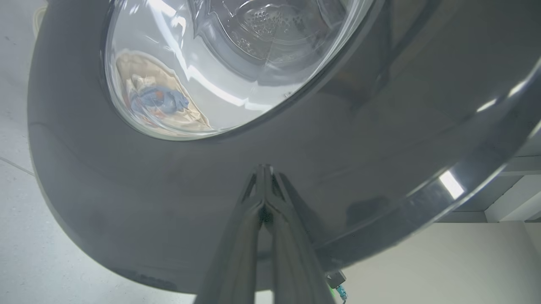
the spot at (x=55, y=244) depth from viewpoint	44.6cm
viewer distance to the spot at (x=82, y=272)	49.2cm
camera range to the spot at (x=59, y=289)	44.1cm
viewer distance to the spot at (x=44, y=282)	41.5cm
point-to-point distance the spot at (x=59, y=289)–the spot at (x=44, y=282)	4.3cm
